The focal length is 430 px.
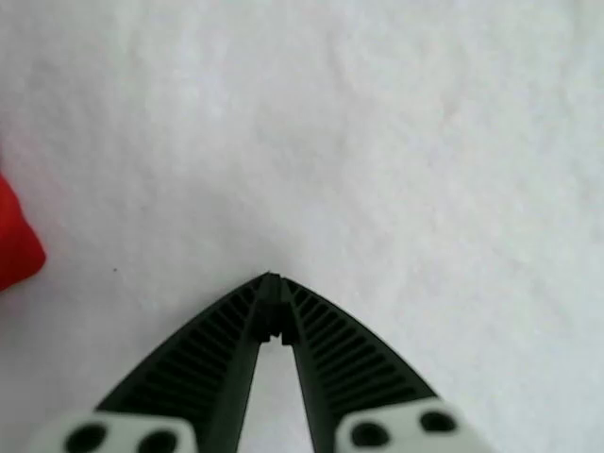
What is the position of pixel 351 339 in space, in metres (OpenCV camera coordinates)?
(0.012, 0.026, 0.098)

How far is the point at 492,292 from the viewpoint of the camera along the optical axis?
12.4 centimetres

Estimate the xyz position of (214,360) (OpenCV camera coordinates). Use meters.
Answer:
(-0.019, 0.029, 0.094)

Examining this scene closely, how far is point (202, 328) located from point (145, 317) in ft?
0.129

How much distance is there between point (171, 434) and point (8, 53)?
117 mm

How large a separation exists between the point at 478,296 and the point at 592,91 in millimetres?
63

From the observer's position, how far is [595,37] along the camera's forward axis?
11.1cm

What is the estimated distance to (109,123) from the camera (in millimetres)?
124

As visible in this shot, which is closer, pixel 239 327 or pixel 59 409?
pixel 239 327

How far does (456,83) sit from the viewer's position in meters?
0.115

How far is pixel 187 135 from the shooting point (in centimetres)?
12.3

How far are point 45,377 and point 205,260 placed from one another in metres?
0.068

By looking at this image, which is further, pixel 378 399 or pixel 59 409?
pixel 59 409

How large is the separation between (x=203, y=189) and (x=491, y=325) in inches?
3.68

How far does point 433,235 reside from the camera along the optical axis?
0.123 metres

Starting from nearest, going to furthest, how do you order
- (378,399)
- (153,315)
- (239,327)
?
(378,399), (239,327), (153,315)

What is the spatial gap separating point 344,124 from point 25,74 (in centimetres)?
9.3

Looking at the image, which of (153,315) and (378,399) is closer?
(378,399)

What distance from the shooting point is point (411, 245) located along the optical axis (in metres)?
0.124

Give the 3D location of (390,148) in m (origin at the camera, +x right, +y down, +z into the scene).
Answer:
(0.025, -0.022, 0.119)

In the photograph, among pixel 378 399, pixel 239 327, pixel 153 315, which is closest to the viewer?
pixel 378 399

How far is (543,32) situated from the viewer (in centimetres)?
11.2

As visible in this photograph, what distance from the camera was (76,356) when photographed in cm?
13.7
